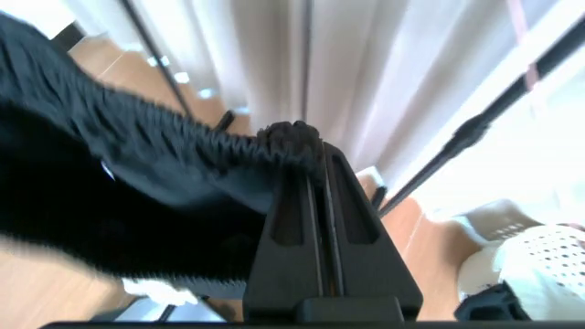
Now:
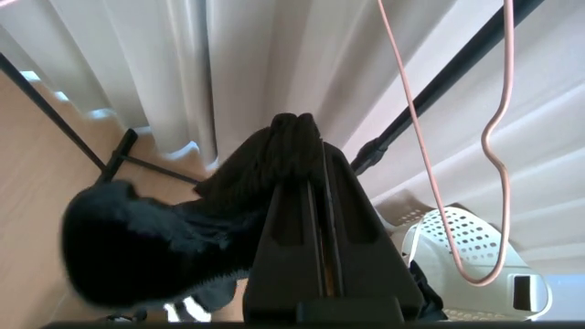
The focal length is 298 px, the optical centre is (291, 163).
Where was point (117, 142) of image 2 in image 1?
[220, 121]
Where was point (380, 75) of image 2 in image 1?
[490, 55]
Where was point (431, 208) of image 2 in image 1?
[538, 224]
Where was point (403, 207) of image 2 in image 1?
[500, 219]
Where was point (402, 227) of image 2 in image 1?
[496, 242]
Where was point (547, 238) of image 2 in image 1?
out of view
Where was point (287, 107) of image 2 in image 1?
[378, 94]
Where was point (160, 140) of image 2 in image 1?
[255, 121]
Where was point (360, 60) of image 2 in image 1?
[467, 41]
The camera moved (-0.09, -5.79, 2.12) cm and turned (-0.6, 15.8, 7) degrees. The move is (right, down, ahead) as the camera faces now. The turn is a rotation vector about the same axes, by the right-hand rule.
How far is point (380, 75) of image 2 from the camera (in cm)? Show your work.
Match in image 1: (490, 55)
Lens distortion: small
With the camera's turn undone = (490, 55) rotated by (0.6, -15.8, -7) degrees = (376, 49)
Shift in y = 49 - 75 = -26 px
Pixels from centre = 49 - 163 = -114 px
Depth = (focal length * move down - pixels from centre * move ahead) / shift = (298 * (-5.79) - (-114) * 2.12) / (-26) = (-1725.42 - (-241.68)) / (-26) = -1483.74 / (-26) = 57.1 cm
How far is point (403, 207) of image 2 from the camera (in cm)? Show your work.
Match in image 1: (500, 219)
Lens distortion: small
With the camera's turn undone = (500, 219) rotated by (0.6, -15.8, -7) degrees = (399, 191)
Shift in y = 191 - 207 = -16 px
Pixels from centre = 191 - 163 = 28 px
Depth = (focal length * move down - pixels from centre * move ahead) / shift = (298 * (-5.79) - 28 * 2.12) / (-16) = (-1725.42 - 59.36) / (-16) = -1784.78 / (-16) = 111.5 cm
